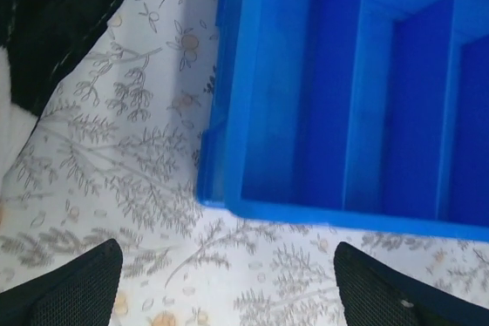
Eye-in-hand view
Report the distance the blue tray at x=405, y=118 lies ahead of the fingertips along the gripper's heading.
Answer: The blue tray at x=405, y=118: 17.7 centimetres.
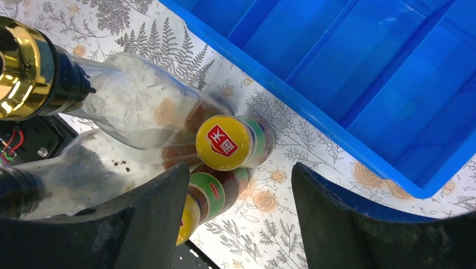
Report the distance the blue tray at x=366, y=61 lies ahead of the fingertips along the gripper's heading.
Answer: The blue tray at x=366, y=61: 18.4 centimetres.
